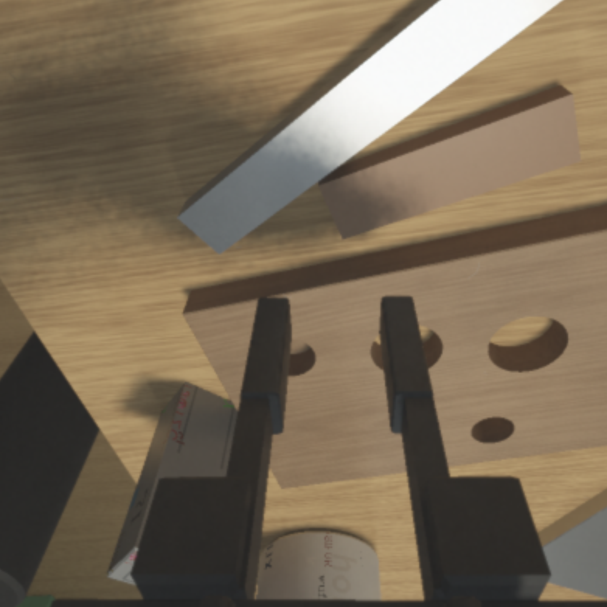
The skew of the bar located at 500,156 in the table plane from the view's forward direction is 63 deg.
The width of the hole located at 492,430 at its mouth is 1.9 centimetres.
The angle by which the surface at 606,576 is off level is 0 deg.
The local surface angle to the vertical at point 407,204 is 90 deg.
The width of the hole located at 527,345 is 3.0 centimetres.
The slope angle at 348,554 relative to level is 90 deg.
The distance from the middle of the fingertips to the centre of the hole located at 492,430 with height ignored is 11.7 centimetres.
